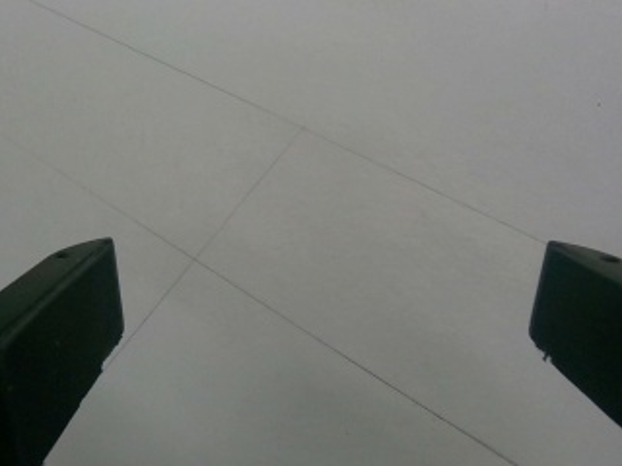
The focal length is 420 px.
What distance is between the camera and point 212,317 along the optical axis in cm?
18.3

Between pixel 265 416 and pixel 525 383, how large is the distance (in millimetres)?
104

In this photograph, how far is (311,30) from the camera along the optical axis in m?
0.268

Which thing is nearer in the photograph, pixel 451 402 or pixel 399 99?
pixel 451 402

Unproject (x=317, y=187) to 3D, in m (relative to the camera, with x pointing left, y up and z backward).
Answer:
(-0.003, 0.023, -0.214)

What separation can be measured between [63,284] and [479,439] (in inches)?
6.19

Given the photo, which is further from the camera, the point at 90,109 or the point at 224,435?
the point at 90,109

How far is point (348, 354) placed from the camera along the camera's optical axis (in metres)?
0.177

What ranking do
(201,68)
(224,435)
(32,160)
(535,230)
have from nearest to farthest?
(224,435), (535,230), (32,160), (201,68)

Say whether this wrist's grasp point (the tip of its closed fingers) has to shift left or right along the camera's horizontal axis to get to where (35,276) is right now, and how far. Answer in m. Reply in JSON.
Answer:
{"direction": "left", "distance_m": 0.050}

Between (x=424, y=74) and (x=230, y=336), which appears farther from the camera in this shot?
(x=424, y=74)

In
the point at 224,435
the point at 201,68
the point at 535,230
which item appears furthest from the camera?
the point at 201,68

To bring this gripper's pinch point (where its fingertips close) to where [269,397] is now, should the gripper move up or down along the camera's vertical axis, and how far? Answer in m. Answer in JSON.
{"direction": "down", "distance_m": 0.060}

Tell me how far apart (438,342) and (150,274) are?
131mm

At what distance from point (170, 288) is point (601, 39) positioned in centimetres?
28.4

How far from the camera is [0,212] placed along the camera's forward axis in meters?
0.208

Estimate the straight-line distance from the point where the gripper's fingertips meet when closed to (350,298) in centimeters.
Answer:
8.0

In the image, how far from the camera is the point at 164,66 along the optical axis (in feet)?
0.834

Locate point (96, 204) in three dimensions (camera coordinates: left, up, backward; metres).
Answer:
(0.110, 0.014, -0.209)

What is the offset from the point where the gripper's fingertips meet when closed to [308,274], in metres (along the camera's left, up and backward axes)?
(0.003, -0.013, -0.080)

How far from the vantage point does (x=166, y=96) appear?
24.3 cm

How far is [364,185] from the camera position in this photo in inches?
8.42

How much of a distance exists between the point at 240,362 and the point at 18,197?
149mm

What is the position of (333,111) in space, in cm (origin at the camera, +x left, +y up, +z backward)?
(-1.2, 6.8, -23.6)

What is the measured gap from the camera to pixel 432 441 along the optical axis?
0.162m

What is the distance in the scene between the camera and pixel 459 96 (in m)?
0.241

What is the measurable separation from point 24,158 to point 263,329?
167mm
